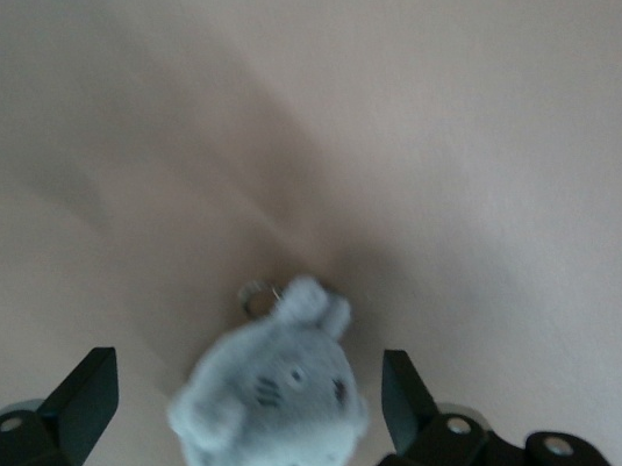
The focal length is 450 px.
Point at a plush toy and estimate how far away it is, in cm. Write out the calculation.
Pixel: (270, 406)
Endpoints: (191, 377), (354, 377)
Apparent size = 354 - 191 = 163 px
Physical size ≈ 7.3 cm
Depth = focal length · physical size / apparent size = 450 · 7.3 / 163 = 20.2 cm
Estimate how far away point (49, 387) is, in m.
0.261
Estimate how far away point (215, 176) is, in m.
0.216
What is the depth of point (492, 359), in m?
0.252
